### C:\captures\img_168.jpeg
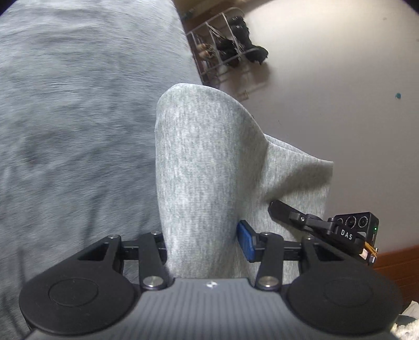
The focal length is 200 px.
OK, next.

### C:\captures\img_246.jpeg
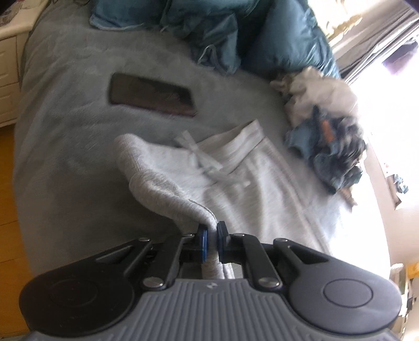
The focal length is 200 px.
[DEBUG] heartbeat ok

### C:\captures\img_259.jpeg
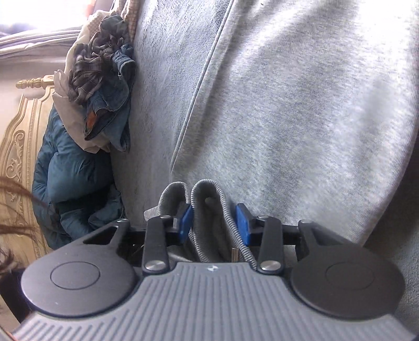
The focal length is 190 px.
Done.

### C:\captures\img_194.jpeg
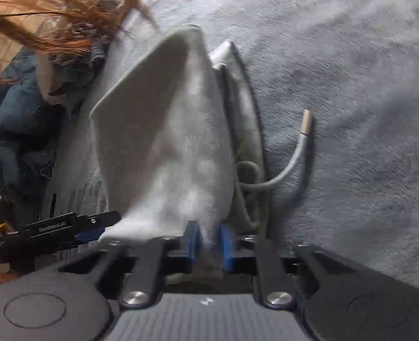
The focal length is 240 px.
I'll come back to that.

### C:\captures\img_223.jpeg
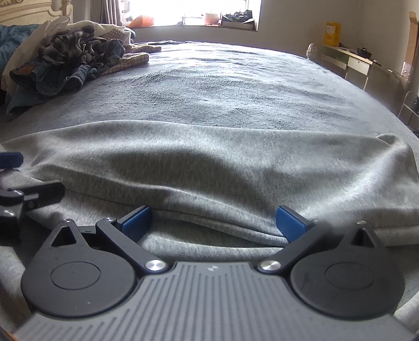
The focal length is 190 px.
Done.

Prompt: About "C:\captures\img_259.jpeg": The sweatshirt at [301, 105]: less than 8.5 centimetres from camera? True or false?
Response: false

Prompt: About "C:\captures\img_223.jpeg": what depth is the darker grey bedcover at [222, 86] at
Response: about 37.8 centimetres

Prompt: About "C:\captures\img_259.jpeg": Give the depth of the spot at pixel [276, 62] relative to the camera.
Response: about 13.4 centimetres

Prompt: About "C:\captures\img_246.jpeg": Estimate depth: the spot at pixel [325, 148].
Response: about 56.4 centimetres

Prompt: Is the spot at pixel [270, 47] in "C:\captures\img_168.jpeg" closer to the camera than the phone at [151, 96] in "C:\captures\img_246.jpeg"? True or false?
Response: false

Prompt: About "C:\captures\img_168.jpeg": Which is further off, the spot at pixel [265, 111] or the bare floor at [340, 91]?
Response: the spot at pixel [265, 111]

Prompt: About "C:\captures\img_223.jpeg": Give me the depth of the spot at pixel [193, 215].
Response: about 13.0 centimetres

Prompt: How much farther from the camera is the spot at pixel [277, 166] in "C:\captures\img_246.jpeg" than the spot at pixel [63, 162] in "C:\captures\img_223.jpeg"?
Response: 30.3 centimetres

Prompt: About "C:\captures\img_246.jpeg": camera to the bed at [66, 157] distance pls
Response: about 20.7 centimetres

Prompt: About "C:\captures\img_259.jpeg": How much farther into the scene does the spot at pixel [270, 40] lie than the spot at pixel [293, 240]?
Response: about 4.3 centimetres

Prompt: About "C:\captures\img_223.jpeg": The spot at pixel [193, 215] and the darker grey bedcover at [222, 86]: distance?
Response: about 32.2 centimetres

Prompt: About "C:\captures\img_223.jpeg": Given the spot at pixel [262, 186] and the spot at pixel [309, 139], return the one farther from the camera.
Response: the spot at pixel [309, 139]

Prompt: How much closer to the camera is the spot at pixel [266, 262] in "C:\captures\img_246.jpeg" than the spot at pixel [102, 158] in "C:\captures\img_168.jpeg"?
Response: 23.7 centimetres

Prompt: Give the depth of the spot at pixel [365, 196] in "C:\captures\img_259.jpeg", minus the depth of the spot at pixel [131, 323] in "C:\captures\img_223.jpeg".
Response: 5.9 centimetres

